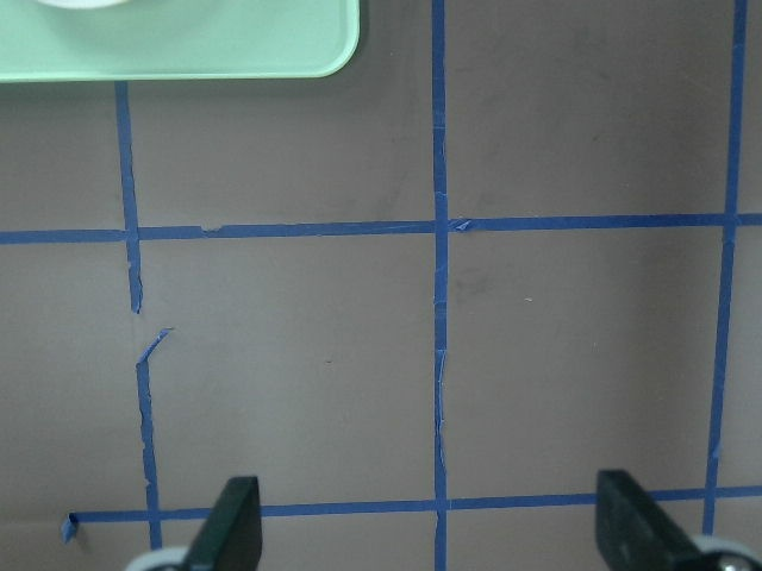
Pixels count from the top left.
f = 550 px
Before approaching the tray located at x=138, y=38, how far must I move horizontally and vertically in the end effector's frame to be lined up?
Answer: You'd move 19.6 centimeters left and 21.5 centimeters up.
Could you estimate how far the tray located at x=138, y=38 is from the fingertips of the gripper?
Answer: That's about 39.8 centimeters.
